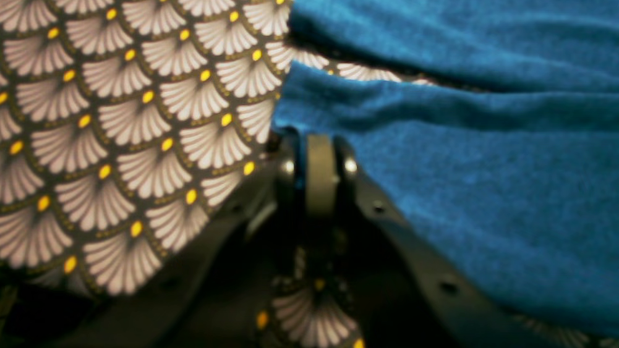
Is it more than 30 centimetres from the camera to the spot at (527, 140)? No
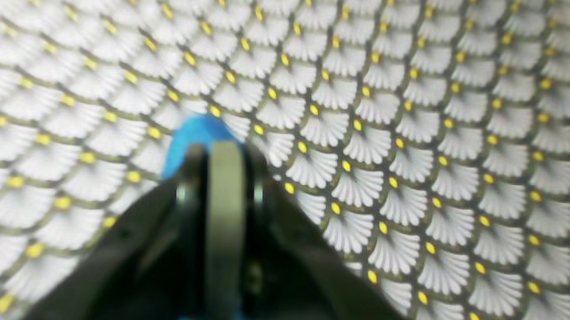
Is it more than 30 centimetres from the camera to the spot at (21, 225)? No
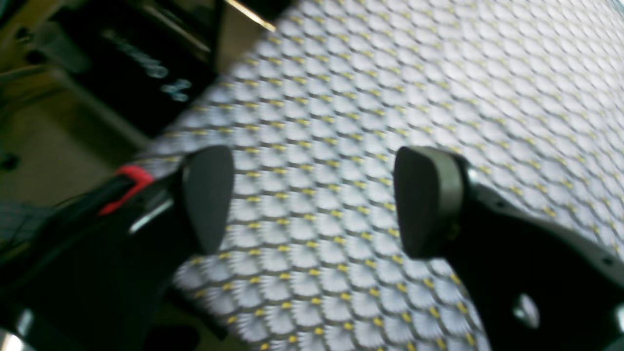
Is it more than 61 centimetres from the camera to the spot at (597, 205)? No
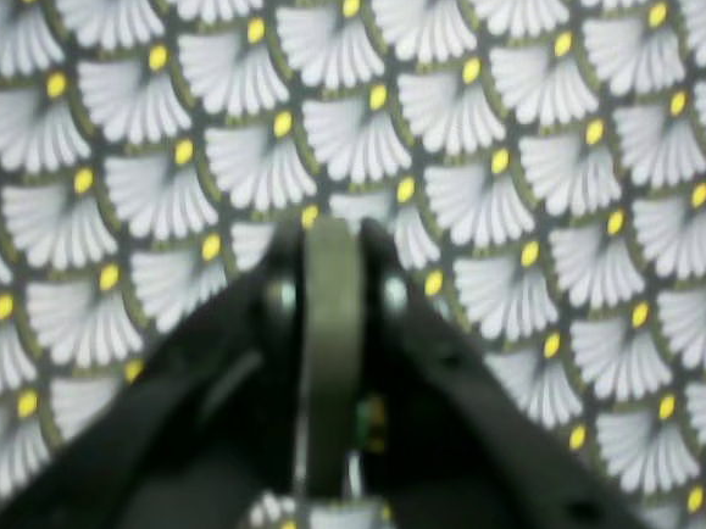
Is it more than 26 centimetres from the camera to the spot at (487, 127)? No
